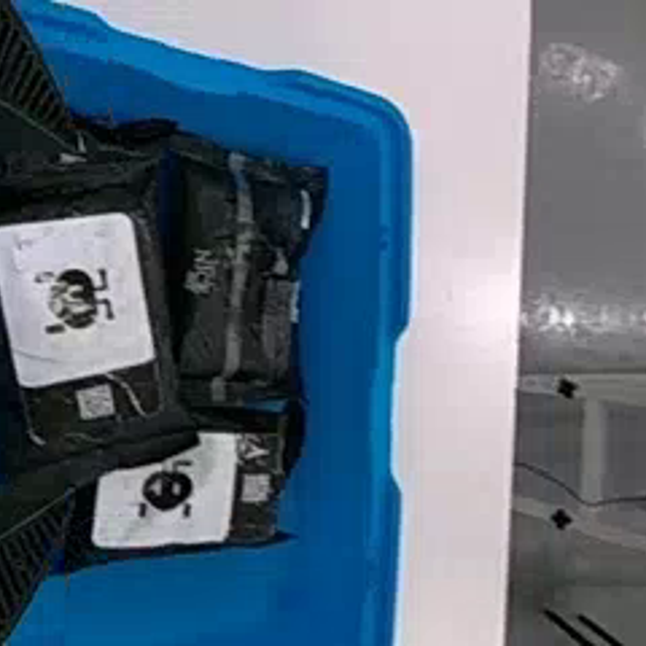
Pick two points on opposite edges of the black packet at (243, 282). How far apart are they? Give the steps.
Actual size ≈ 13.3 cm
Edges: (238, 401), (250, 157)
Size in pixels = √((250 − 238)² + (401 − 157)²) = 244 px
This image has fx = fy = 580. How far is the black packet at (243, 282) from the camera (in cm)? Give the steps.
Distance from the camera = focal length × actual size / size in pixels = 580 × 13.3 / 244 = 31.6 cm
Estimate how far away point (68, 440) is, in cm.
25.2
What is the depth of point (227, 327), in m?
0.300
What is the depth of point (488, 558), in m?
0.457
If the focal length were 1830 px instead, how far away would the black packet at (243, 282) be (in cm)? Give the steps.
Distance from the camera = focal length × actual size / size in pixels = 1830 × 13.3 / 244 = 99.8 cm
